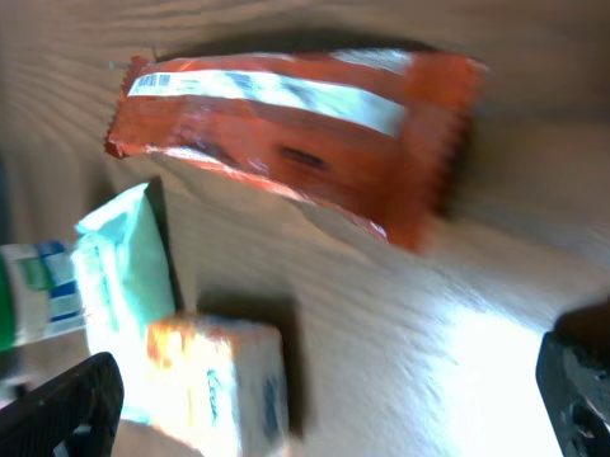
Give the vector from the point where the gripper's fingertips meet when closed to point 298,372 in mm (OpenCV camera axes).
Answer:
(-6, 22, 67)

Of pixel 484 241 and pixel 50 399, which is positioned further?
pixel 484 241

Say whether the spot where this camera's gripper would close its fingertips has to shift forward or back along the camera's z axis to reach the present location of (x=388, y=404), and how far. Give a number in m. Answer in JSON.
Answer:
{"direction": "forward", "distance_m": 0.036}

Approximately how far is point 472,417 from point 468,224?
0.053m

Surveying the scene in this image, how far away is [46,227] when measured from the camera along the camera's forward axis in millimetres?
423

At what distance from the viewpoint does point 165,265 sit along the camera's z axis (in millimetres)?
225

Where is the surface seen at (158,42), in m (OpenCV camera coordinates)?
(-0.073, -0.093, 0.207)

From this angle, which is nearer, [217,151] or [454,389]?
[454,389]

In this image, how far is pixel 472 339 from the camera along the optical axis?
107mm

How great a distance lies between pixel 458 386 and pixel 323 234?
0.205 feet

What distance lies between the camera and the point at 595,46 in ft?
0.261

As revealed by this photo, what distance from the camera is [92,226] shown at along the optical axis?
231 mm

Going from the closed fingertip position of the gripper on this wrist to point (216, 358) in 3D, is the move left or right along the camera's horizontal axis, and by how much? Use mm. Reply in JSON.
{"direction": "left", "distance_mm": 35}

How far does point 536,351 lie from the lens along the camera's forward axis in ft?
0.315

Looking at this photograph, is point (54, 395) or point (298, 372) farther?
point (298, 372)

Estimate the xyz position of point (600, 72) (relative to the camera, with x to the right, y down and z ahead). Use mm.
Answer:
(59, -31, 80)

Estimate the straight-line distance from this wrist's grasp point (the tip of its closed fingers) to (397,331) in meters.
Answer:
0.039

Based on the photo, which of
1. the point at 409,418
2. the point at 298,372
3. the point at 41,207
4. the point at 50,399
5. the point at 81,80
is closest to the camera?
the point at 50,399

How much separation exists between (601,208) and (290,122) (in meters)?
0.081

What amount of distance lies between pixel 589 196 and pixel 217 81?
0.118 meters

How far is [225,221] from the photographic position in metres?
0.185

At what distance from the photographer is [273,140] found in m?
0.125

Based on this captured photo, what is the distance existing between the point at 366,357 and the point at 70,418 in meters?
0.087

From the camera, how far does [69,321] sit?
0.277 meters

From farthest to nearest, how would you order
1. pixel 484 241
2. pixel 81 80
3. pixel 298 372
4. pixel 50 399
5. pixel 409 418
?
1. pixel 81 80
2. pixel 298 372
3. pixel 409 418
4. pixel 484 241
5. pixel 50 399

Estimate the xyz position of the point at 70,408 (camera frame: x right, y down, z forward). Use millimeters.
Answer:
(-42, 33, 76)

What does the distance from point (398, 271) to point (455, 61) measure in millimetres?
59
